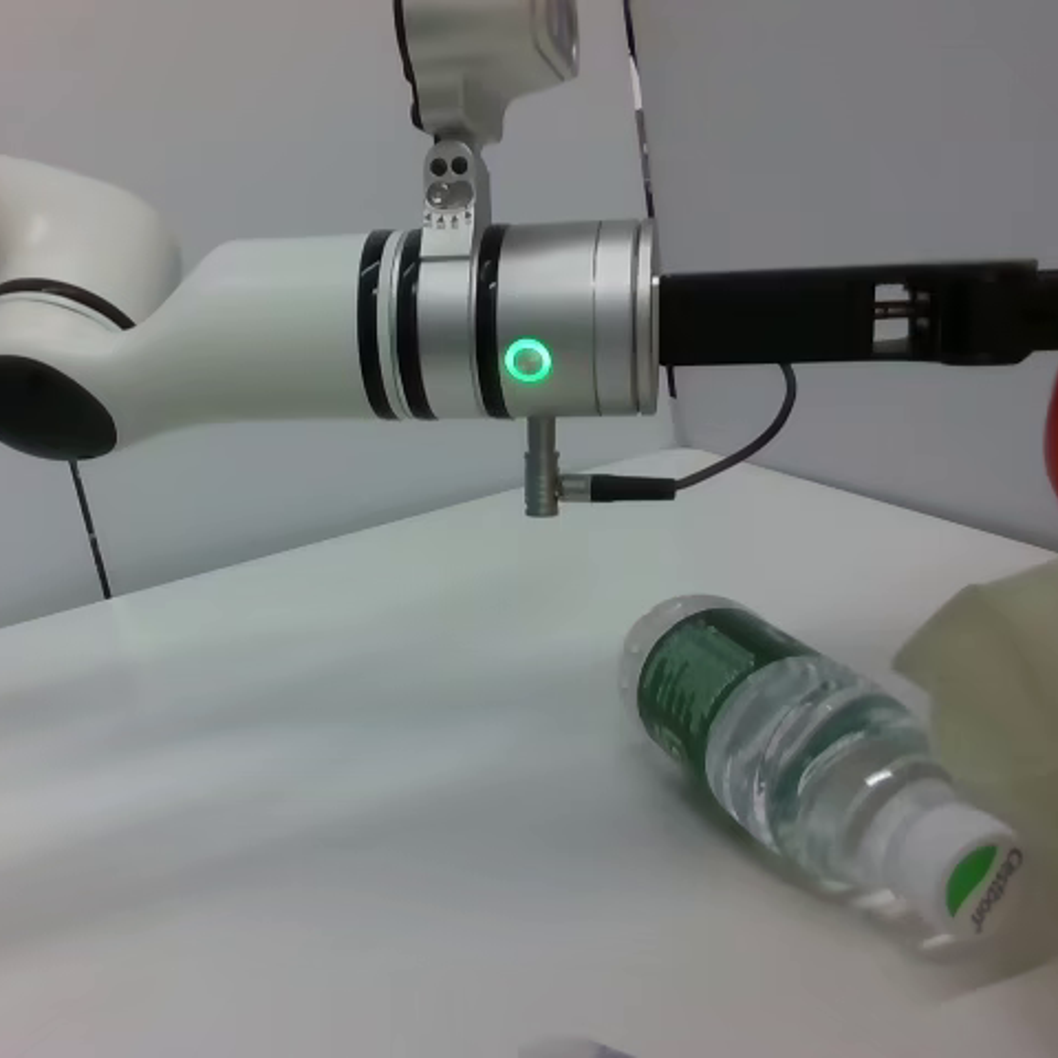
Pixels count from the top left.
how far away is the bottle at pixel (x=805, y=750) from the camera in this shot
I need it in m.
0.391
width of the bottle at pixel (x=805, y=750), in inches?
2.3
